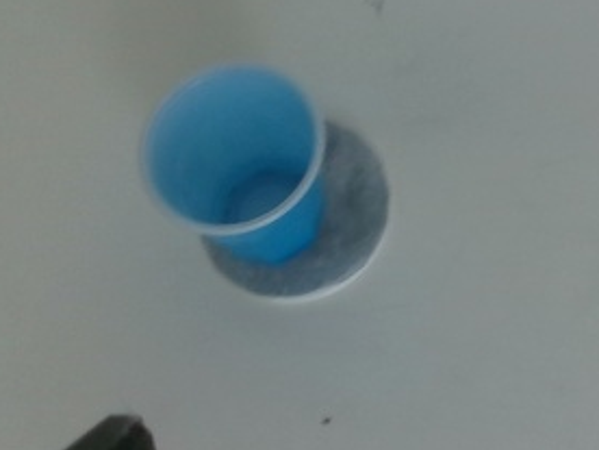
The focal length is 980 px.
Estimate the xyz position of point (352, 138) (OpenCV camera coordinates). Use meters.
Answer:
(0.025, -0.040, 0.454)

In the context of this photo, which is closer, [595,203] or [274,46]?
[595,203]

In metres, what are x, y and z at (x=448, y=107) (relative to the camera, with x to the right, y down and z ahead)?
(0.070, -0.055, 0.456)

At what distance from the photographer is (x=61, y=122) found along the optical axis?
0.490 metres

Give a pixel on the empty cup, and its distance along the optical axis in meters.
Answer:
[228,155], 0.433 meters

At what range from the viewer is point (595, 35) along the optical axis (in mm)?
456

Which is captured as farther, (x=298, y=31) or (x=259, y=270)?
(x=298, y=31)

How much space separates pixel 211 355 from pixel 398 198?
10.8cm

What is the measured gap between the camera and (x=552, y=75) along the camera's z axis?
0.452 m

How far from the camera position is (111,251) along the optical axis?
461 mm

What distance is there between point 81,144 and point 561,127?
0.749 feet

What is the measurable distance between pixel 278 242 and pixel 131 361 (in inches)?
3.53

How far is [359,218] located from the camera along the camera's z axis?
44.0cm

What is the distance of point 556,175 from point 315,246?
0.372 ft

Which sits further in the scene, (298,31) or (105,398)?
(298,31)

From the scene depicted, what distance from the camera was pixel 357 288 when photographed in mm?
433

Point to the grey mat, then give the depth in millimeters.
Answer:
[352, 214], 441 millimeters

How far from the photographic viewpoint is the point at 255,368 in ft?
1.407

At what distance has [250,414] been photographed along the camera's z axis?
16.61 inches
